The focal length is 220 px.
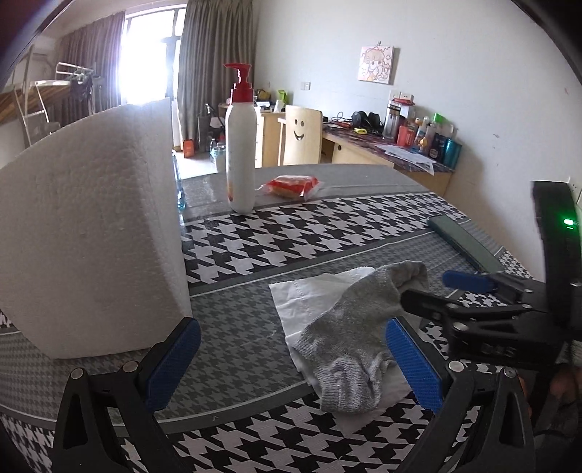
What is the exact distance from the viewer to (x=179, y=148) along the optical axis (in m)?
2.954

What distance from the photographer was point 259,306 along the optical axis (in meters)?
0.187

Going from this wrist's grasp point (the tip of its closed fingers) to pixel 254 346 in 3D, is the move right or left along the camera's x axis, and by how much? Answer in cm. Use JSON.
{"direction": "left", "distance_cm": 2.8}

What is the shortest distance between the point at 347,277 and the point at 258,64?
366.9 cm

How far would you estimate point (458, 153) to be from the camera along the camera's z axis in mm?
817

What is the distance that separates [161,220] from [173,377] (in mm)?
78

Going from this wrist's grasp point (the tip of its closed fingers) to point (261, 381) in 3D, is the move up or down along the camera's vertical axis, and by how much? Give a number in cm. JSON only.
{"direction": "down", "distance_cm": 5.4}

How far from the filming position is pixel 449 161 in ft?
2.808

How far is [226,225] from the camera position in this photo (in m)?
0.271

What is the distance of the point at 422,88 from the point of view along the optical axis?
851 mm

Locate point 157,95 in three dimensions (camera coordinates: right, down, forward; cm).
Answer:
(-206.1, -239.9, 229.5)

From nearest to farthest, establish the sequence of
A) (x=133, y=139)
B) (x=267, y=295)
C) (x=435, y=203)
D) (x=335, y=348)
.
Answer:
(x=133, y=139), (x=335, y=348), (x=267, y=295), (x=435, y=203)

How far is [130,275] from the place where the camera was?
3.75 inches

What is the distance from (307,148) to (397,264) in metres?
0.995

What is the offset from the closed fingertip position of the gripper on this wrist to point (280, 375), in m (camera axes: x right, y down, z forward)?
(-0.008, 0.051, 0.011)

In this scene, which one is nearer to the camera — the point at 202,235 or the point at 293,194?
the point at 202,235

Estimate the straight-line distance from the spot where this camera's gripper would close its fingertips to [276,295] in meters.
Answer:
0.066

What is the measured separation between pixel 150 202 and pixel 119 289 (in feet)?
0.178

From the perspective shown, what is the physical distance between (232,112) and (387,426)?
0.335m

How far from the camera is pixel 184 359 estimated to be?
0.271 ft

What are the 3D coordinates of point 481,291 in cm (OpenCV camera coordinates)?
(18.1, 3.7, 15.6)

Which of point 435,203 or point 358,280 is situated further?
point 435,203

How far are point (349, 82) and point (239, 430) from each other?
1907 mm

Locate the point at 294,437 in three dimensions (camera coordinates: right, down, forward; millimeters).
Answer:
(1, 117, 107)

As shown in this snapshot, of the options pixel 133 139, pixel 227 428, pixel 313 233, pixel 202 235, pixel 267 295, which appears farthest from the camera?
pixel 313 233

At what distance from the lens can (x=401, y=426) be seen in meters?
0.110

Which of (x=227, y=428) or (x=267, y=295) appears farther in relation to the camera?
(x=267, y=295)
